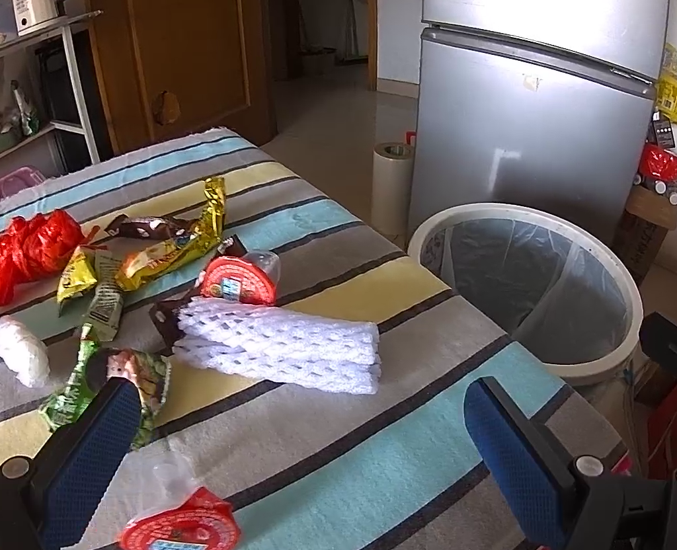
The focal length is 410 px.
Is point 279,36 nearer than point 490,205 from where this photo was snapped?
No

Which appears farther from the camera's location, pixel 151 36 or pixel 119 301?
pixel 151 36

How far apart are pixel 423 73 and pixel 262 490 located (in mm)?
802

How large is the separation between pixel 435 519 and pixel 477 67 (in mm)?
758

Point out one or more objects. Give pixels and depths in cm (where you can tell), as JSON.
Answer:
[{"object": "red plastic bag", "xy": [28, 252], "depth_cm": 24.4}, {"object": "red jelly cup lid", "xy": [180, 533], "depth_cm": 11.9}, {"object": "striped tablecloth", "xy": [342, 470], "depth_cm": 17.3}, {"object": "green snack wrapper", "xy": [126, 370]}]

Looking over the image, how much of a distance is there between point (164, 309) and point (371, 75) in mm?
2736

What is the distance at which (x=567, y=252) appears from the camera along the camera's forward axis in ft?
1.372

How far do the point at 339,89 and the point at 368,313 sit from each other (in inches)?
106.27

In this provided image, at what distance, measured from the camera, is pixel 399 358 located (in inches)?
8.88

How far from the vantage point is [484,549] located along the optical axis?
0.139 metres

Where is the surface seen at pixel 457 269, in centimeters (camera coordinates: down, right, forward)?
(-0.6, 14.3, 47.2)

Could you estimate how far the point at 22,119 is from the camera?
936 mm

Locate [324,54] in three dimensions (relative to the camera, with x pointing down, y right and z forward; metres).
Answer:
(-1.840, -0.090, 3.046)

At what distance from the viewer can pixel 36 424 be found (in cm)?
17.4

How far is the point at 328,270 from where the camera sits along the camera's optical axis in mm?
286

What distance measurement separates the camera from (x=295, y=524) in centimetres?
15.2

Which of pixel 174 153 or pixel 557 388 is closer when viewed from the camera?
pixel 557 388

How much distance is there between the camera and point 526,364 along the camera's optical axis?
0.220 m
